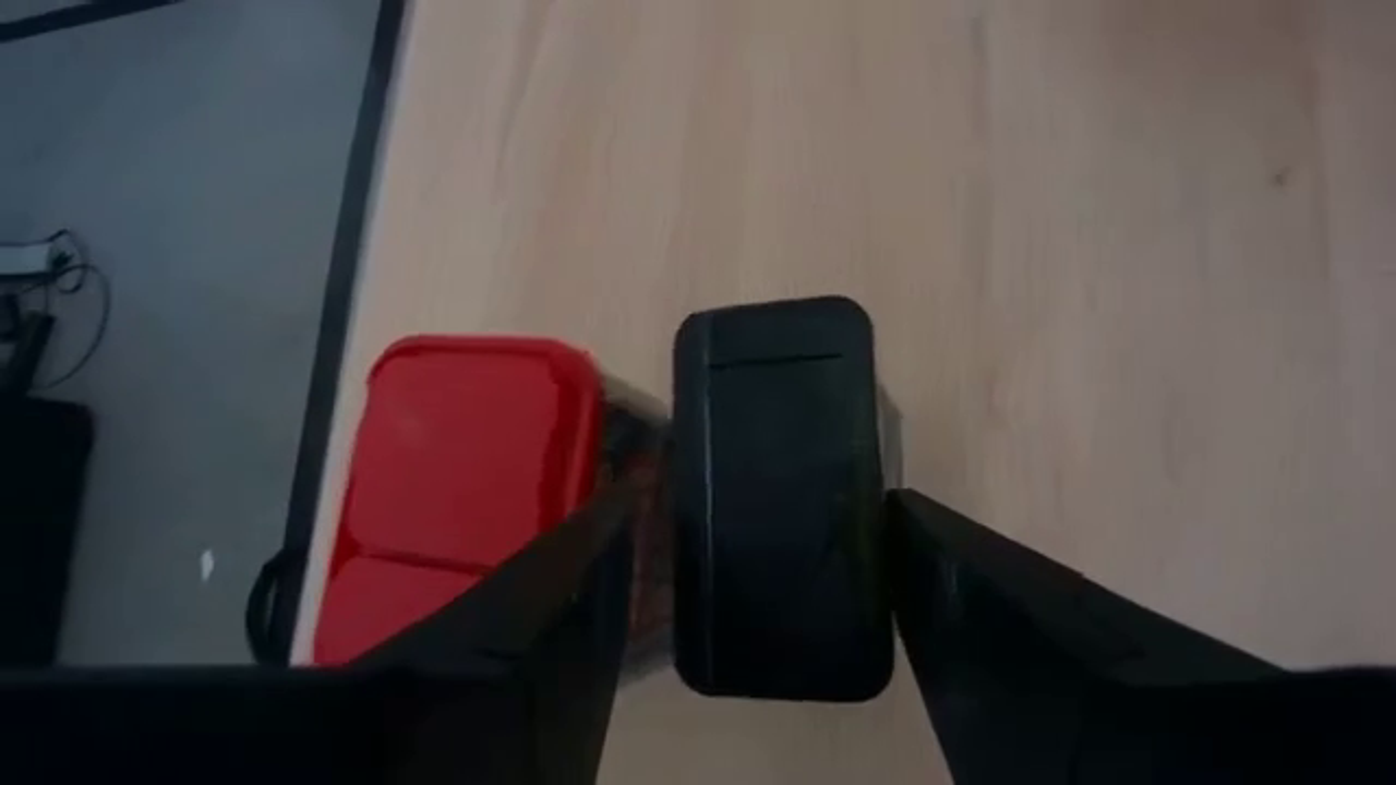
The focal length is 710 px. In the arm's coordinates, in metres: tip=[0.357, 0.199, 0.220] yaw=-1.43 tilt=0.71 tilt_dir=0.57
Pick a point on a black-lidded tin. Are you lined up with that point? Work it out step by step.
Black-lidded tin: at (779, 491)
Going straight down, the gripper lands at: (767, 523)
Offset right in the picture ~ 0.005 m
Offset up in the picture ~ 0.003 m
Picture right, in the arm's axes = (cos(yaw), sin(yaw)) = (cos(-1.43), sin(-1.43)) = (0.140, -0.990)
Picture up, in the arm's axes = (-sin(yaw), cos(yaw)) = (0.990, 0.140)
Move = offset right * picture right + offset up * picture up = 0.005 * (0.140, -0.990) + 0.003 * (0.990, 0.140) = (0.004, -0.005) m
New position = tip + move = (0.357, 0.199) + (0.004, -0.005) = (0.361, 0.194) m
Distance to move = sqrt(0.004**2 + (-0.005)**2) = 0.006 m
Lined up (within 0.02 m)? 0.006 < 0.02, so yes
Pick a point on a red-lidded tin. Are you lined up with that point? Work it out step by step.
Red-lidded tin: at (454, 480)
Going straight down, the gripper lands at: (767, 523)
Offset right in the picture ~ -0.047 m
Offset up in the picture ~ 0.007 m
Picture right, in the arm's axes = (cos(yaw), sin(yaw)) = (cos(-1.43), sin(-1.43)) = (0.140, -0.990)
Picture up, in the arm's axes = (-sin(yaw), cos(yaw)) = (0.990, 0.140)
Move = offset right * picture right + offset up * picture up = -0.047 * (0.140, -0.990) + 0.007 * (0.990, 0.140) = (0.000, 0.048) m
New position = tip + move = (0.357, 0.199) + (0.000, 0.048) = (0.357, 0.247) m
Distance to move = sqrt(0.000**2 + 0.048**2) = 0.048 m
Lined up (within 0.02 m)? 0.048 >= 0.02, so no
